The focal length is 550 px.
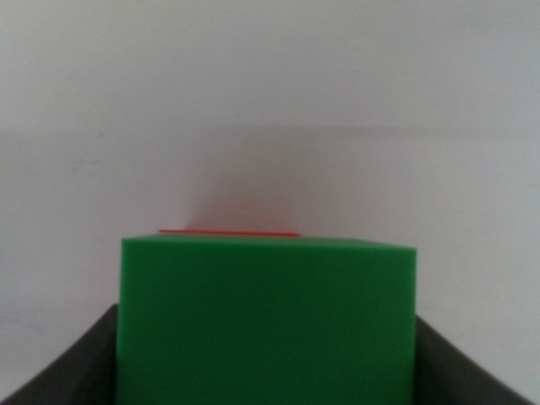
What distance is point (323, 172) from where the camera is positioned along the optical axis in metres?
0.237

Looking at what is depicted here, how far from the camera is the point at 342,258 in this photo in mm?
99

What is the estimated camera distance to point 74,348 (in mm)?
94

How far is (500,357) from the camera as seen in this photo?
0.764 ft

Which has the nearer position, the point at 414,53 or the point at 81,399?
the point at 81,399

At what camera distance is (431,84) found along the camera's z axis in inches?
9.37

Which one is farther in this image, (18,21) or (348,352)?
(18,21)

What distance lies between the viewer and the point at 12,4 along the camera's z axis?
24.3 centimetres

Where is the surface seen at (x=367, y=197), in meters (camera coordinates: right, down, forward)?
(0.041, -0.002, 0.237)

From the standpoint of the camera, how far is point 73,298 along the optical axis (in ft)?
0.781

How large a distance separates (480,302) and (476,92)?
0.287ft

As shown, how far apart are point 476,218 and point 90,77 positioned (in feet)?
0.583

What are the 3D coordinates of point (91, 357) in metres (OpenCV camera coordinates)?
(-0.030, 0.026, 0.089)

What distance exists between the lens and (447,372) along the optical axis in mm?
90

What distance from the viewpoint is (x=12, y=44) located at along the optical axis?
24.2 cm

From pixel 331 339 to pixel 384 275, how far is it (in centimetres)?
6.6

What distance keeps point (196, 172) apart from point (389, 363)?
156 millimetres

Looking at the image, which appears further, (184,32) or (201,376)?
(184,32)

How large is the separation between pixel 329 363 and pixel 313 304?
0.035ft

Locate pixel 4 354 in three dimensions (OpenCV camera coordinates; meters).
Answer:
(-0.119, 0.068, 0.238)

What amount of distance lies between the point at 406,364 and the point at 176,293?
4.2 cm
